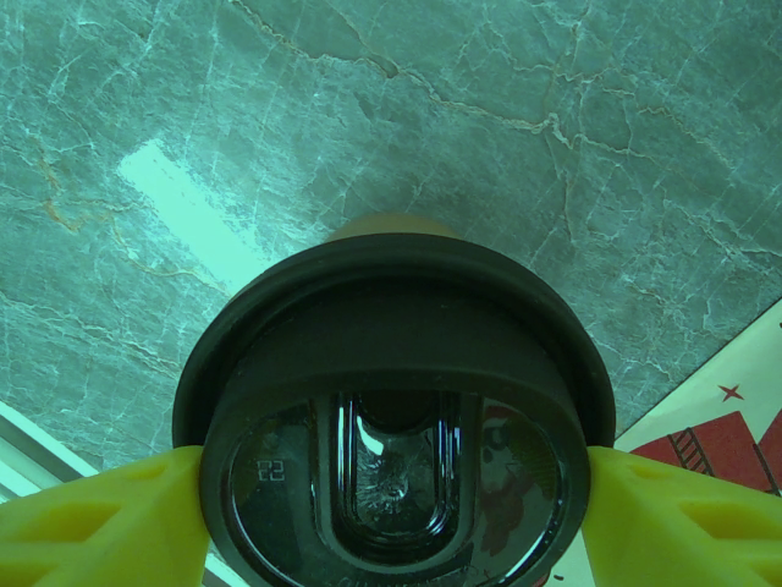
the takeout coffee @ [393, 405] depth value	8.2 cm
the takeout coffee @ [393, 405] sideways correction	0.1 cm left
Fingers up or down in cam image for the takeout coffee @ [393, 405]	Up
